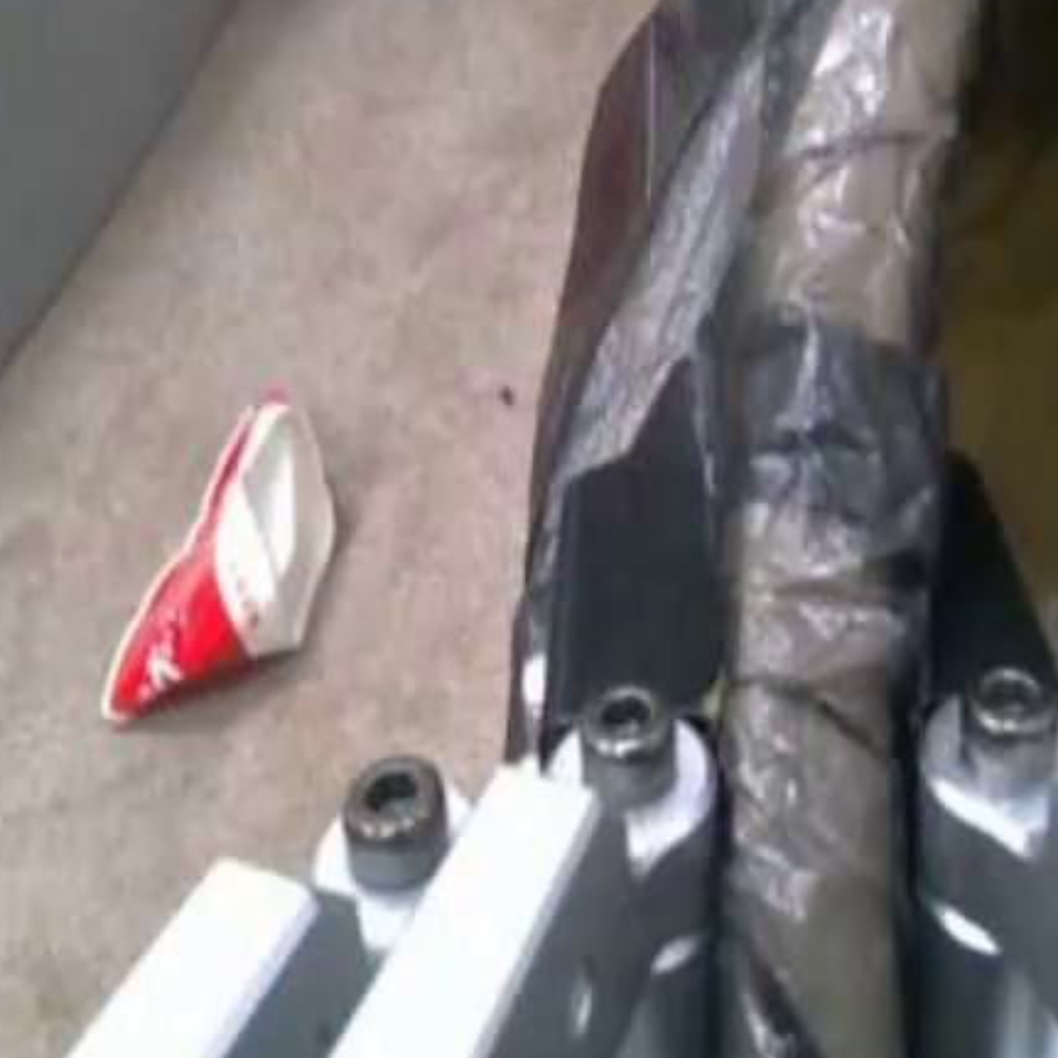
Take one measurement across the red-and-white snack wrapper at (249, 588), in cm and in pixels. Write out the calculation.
Real span ≈ 7.2 cm
Opposite edges: (177, 550), (307, 618)
Apparent span = √((307 - 177)² + (618 - 550)²) = 147 px
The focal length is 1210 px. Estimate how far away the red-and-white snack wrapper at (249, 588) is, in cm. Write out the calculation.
Distance = focal length × real span / apparent span = 1210 × 7.2 / 147 = 59.3 cm
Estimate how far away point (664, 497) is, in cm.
12.4
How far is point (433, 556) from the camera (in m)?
0.674
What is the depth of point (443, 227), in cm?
84.2
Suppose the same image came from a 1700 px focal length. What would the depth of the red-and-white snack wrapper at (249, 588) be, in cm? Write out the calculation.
Distance = focal length × real span / apparent span = 1700 × 7.2 / 147 = 83.3 cm
